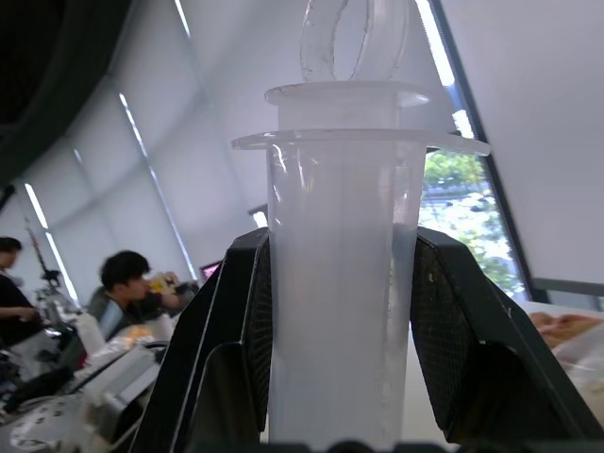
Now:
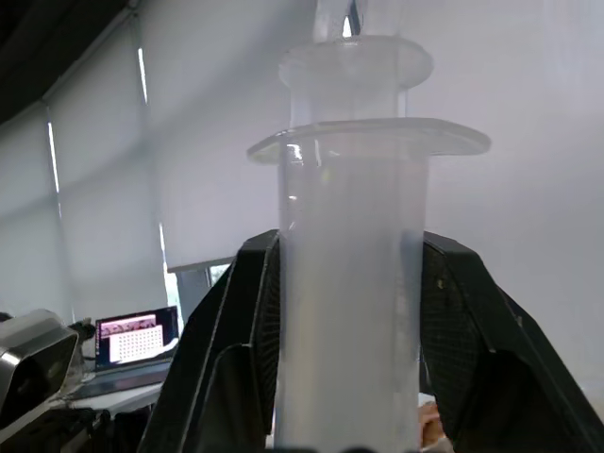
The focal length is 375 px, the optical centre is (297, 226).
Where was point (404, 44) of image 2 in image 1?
moved
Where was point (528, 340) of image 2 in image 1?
on the gripper
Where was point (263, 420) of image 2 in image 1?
on the gripper
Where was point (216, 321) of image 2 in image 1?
on the gripper
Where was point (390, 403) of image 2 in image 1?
moved
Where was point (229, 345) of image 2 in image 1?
on the gripper
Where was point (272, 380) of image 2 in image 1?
on the gripper
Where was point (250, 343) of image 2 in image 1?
on the gripper
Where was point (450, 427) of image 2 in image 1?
on the gripper
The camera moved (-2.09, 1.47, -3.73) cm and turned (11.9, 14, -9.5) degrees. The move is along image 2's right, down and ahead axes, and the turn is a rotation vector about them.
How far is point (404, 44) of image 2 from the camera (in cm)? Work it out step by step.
Same point in image 1: it moved, so can't triangulate
Estimated depth ~ 8.7 cm
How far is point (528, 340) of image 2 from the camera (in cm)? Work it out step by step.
Same point in image 1: it moves with the camera, so can't triangulate
Estimated depth ~ 6.0 cm
